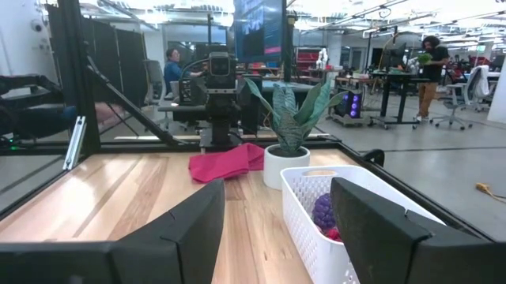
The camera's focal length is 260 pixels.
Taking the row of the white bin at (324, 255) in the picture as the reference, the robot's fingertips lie above it.
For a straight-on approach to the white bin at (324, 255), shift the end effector 2.5 inches right and 5.8 inches down.
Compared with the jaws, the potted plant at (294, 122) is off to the right.
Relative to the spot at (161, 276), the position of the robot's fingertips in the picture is higher.
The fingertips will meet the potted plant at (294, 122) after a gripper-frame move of 2.6 inches right, 3.2 inches down and 14.9 inches forward.
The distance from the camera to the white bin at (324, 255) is 10.4 inches.
